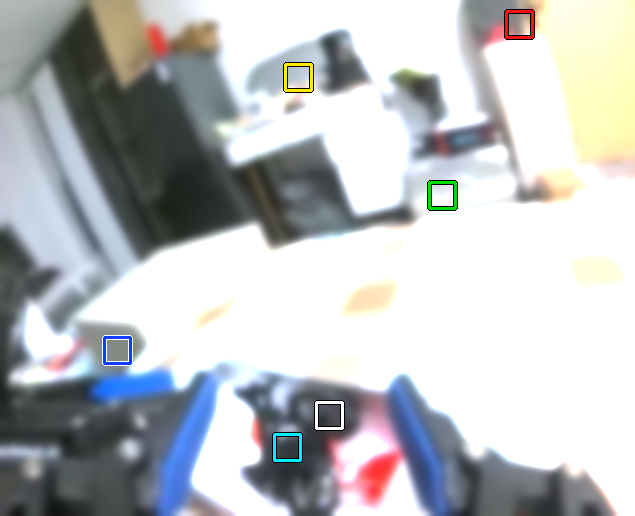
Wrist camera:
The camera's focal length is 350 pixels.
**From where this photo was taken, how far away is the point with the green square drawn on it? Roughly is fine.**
around 1357 mm

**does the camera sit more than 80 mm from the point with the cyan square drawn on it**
yes

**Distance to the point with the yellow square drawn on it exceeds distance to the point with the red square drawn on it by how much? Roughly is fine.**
around 824 mm

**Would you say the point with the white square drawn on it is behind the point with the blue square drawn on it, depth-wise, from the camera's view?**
no

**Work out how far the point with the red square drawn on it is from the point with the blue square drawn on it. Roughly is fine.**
around 1860 mm

